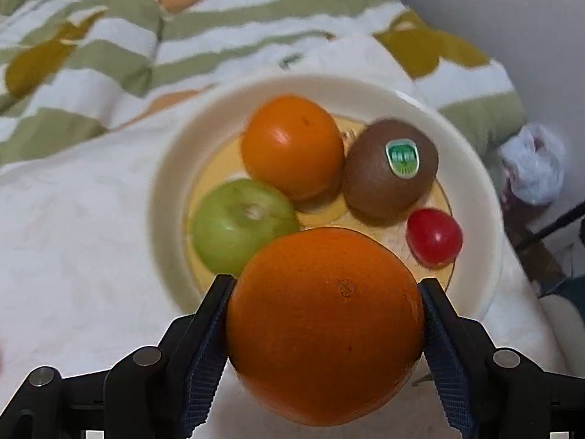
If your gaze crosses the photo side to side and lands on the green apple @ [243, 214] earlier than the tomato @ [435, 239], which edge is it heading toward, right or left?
right
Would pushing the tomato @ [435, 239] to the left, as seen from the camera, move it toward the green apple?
yes
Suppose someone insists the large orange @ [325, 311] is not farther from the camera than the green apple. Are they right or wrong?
right
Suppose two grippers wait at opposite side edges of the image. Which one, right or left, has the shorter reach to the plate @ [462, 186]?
right
